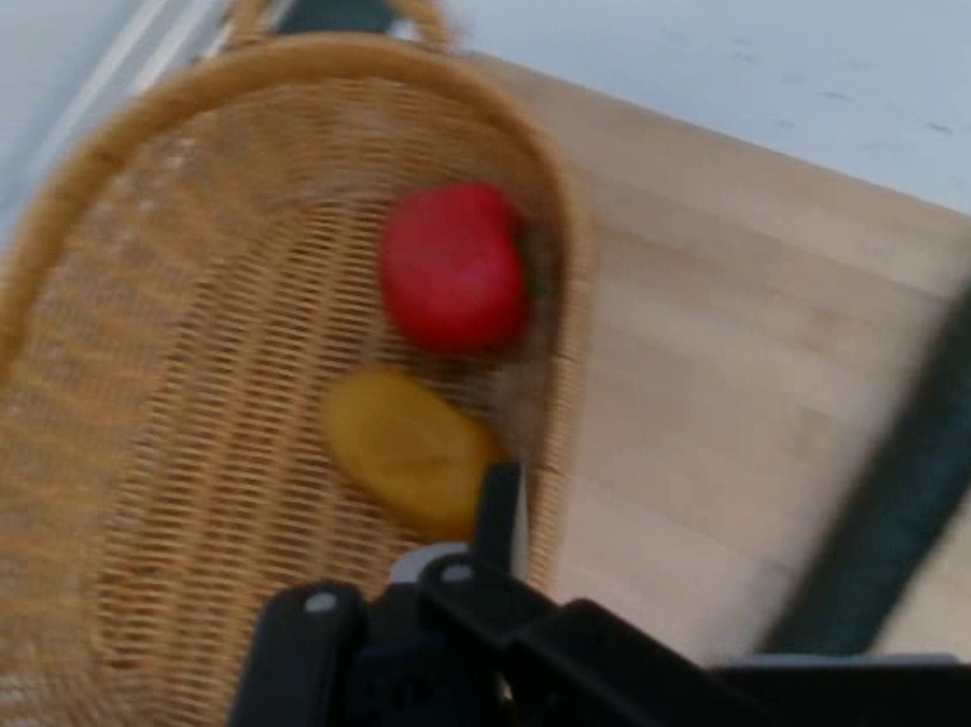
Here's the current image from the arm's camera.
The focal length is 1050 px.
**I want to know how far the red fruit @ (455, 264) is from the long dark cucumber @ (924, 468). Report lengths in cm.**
19.9 cm

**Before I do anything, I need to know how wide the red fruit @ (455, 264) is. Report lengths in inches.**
2.4 in

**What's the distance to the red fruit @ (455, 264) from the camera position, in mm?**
428 mm

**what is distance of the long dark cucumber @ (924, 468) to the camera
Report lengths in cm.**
40.4 cm

